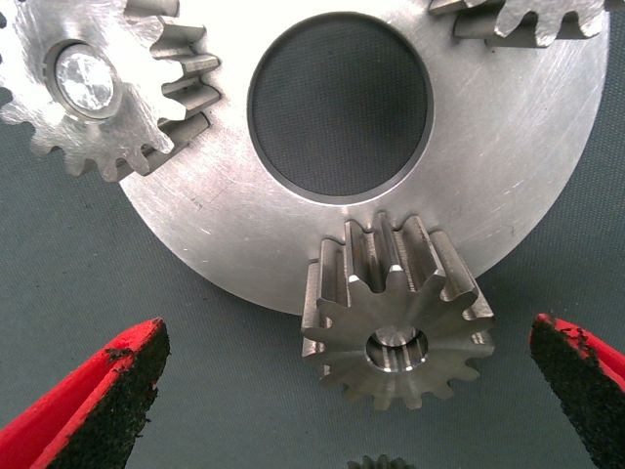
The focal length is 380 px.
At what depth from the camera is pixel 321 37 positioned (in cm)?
9.9

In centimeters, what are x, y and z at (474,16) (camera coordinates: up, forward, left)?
(4.6, 8.0, -3.3)

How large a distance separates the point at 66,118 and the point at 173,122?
0.021 meters

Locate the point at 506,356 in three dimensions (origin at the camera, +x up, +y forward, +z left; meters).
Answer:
(-0.050, 0.146, -0.074)

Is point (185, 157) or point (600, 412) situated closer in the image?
point (600, 412)

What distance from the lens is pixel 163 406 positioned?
0.164 m

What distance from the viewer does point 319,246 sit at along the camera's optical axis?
4.75 inches

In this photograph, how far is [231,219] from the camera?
0.117 metres

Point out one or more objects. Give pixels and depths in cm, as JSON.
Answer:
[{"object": "larger gear", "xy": [395, 315], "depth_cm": 9.2}, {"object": "plate", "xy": [226, 205], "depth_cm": 11.4}]

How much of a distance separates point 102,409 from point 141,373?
0.044 feet

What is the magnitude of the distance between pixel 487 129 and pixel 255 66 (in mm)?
65

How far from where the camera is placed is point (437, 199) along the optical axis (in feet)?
0.368

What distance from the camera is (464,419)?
162 millimetres

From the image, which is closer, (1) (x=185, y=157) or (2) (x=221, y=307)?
(1) (x=185, y=157)

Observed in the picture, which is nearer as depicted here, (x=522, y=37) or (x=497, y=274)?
(x=522, y=37)

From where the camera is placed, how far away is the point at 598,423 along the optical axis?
0.073 m

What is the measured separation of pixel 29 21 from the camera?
7.0cm

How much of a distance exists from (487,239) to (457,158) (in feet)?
0.097
